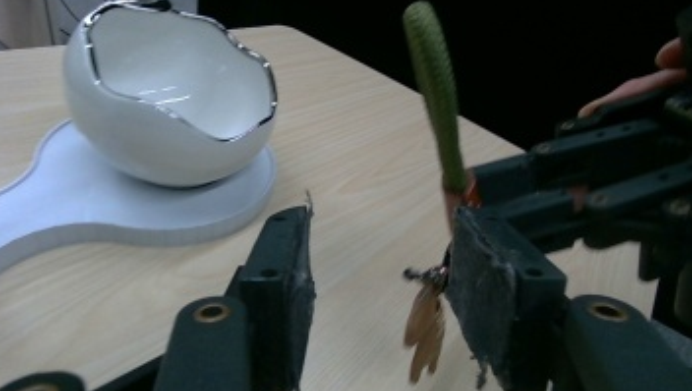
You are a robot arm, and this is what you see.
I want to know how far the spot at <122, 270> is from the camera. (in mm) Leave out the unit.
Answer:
252
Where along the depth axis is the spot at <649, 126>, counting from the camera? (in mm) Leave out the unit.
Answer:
174
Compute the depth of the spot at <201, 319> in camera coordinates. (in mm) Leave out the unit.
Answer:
68
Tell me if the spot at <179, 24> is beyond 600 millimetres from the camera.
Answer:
nope
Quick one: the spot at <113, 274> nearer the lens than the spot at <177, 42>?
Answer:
yep
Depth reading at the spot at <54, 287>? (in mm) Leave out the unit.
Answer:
232
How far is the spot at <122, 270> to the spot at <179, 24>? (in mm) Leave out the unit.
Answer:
174
